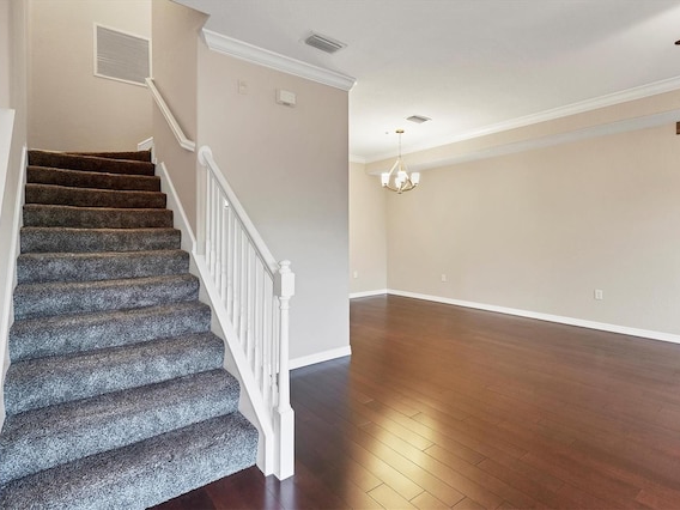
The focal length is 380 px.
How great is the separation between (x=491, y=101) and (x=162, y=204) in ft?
12.1

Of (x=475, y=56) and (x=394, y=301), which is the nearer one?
(x=475, y=56)

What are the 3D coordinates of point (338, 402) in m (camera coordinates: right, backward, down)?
(-0.01, -2.75, 1.08)

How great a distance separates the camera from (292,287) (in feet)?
6.25

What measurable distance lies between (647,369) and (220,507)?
3.71m

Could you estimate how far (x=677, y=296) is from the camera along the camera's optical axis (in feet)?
13.7

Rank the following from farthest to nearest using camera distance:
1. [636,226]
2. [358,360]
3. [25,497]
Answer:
[636,226], [358,360], [25,497]

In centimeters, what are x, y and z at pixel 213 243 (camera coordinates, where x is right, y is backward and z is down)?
(-89, -269, -8)

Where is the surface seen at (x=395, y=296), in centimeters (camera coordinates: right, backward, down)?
(111, -746, 82)

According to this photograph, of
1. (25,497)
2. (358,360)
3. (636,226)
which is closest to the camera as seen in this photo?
(25,497)

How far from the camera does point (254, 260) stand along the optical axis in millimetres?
2233

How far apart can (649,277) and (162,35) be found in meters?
5.88

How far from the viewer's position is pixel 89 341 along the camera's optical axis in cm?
215

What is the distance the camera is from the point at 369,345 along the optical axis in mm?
4151

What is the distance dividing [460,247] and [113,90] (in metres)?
5.65

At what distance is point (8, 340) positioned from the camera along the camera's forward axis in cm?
194

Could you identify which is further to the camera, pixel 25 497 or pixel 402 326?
pixel 402 326

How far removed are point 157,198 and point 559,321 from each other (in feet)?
17.1

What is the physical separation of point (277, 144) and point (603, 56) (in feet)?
9.63

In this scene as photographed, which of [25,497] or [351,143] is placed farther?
[351,143]

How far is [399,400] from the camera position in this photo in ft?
9.11

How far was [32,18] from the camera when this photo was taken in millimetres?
4537

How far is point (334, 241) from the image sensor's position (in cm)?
374
